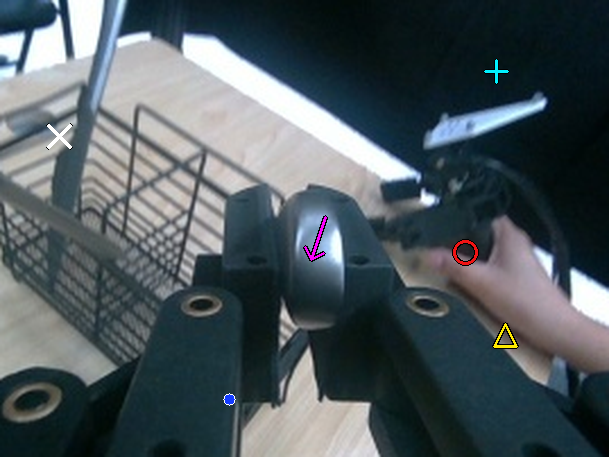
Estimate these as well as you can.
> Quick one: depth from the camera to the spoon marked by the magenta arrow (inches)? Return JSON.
{"answer_in": 3.2}
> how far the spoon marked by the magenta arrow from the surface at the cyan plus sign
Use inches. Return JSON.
{"answer_in": 48.6}
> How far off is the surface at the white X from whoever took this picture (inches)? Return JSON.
{"answer_in": 18.1}
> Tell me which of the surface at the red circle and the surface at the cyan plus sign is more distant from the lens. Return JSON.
{"answer": "surface at the cyan plus sign"}
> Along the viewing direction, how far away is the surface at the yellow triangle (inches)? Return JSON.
{"answer_in": 18.0}
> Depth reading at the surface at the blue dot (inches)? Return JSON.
{"answer_in": 2.2}
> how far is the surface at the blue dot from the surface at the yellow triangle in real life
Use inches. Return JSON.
{"answer_in": 17.6}
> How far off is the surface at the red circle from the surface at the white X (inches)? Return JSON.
{"answer_in": 15.8}
